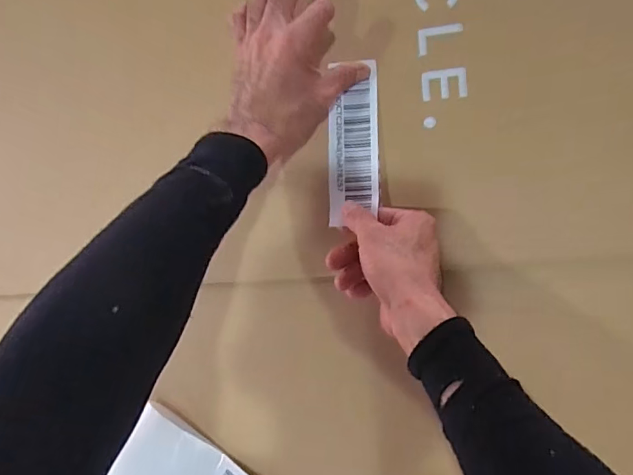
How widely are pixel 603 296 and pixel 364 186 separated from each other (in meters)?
0.230

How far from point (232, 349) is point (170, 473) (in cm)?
14.0

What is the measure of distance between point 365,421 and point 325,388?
0.048 meters

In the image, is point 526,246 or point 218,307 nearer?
point 526,246

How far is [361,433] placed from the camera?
0.432 meters

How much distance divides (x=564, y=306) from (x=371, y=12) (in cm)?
30.9

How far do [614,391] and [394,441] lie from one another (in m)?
0.195

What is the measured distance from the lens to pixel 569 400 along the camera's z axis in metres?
0.372

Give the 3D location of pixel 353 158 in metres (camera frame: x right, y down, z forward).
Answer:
(0.034, -0.072, 0.418)

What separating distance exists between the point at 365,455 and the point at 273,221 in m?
0.235

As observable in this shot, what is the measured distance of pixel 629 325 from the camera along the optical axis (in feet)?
1.249

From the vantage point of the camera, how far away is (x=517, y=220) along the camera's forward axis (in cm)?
40.4

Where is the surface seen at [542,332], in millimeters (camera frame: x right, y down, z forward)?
(193, 81, 381)

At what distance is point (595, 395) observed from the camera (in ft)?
1.214

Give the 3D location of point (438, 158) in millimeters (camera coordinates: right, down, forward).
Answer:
(110, -72, 412)

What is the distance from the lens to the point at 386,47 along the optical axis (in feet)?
1.359

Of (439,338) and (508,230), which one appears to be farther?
(508,230)

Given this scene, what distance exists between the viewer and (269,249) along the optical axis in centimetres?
45.0

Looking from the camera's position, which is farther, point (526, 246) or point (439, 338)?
point (526, 246)

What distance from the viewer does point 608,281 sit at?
391mm

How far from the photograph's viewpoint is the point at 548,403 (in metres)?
0.373
